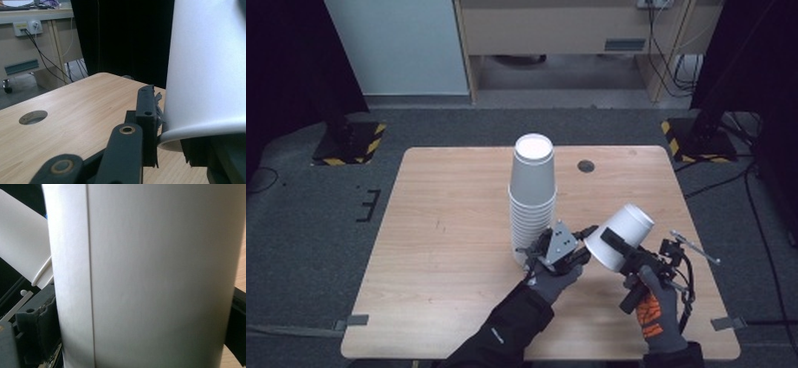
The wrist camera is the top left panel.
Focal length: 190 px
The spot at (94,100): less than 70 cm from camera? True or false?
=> true
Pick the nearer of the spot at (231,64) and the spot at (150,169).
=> the spot at (231,64)
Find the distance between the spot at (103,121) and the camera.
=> approximately 35.5 cm
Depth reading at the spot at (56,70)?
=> approximately 161.7 cm
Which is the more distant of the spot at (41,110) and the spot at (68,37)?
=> the spot at (68,37)
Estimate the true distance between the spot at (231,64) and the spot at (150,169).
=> approximately 21.5 cm
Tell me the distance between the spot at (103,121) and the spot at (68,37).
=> approximately 137.5 cm
